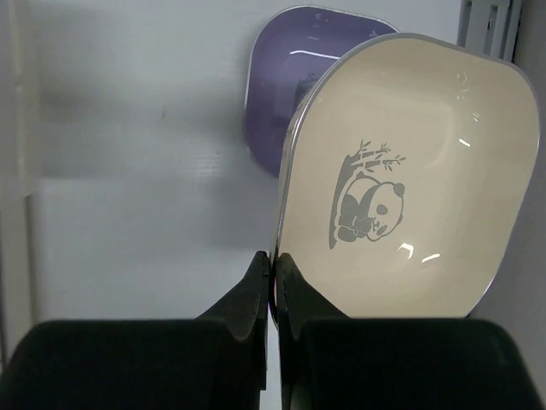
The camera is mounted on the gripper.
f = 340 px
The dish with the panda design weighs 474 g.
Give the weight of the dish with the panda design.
The dish with the panda design weighs 474 g.
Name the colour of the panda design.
The panda design is grey.
Is the gap between the camera and the surface at (95, 288) smaller than 59 cm?
Yes.
From the camera, how far is the lavender plate at (286, 102) (cm)? Digits only.
31.5
I'm wondering how far the lavender plate at (286, 102) is from the cream rounded-square plate at (420, 171). [cm] Digits only.
16.4
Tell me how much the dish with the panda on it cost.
I can't tell its price from the photo.
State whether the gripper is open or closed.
Closed on a dish's rim.
